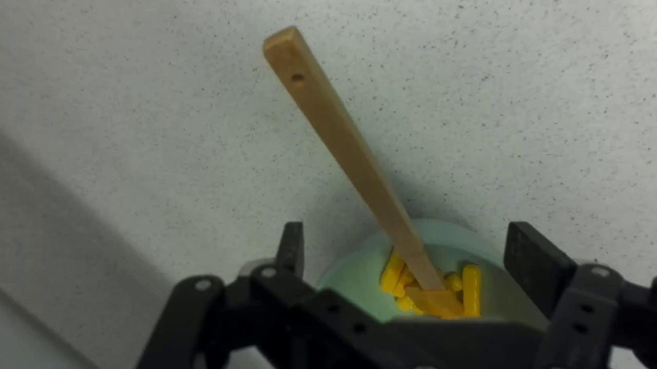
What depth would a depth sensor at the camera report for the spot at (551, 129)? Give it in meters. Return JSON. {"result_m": 0.261}
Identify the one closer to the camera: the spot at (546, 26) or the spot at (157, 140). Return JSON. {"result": "spot at (546, 26)"}
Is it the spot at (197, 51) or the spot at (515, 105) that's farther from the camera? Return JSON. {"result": "spot at (197, 51)"}
